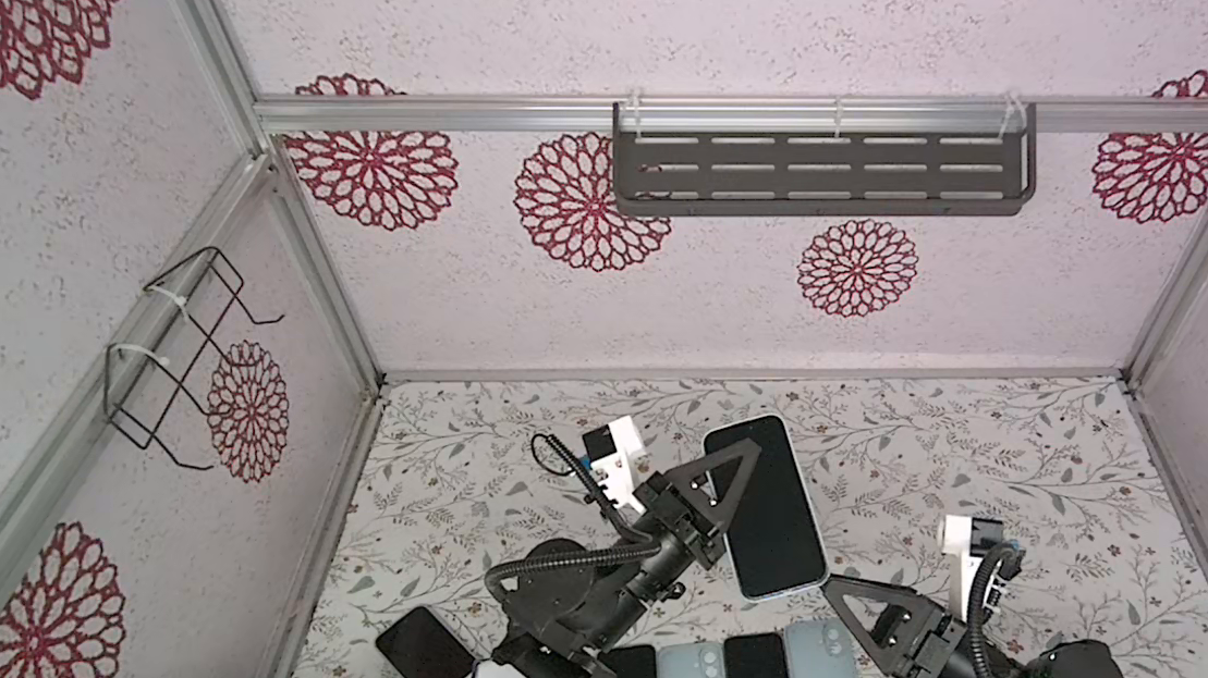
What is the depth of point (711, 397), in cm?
121.4
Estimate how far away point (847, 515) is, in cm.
108.5
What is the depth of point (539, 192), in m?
1.036
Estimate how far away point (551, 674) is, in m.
0.609
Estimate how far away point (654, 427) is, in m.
1.176
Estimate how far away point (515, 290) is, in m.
1.154
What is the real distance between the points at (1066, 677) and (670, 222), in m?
0.759
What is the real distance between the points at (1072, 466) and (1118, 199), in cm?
35.9
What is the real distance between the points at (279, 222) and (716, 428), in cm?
62.6
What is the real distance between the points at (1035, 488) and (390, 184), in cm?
93.6
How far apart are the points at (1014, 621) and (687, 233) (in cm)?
65.5
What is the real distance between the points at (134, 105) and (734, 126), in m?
0.600
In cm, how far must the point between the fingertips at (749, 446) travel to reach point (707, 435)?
3.7
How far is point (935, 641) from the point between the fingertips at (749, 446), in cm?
21.3
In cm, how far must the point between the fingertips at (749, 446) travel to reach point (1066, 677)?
29.4
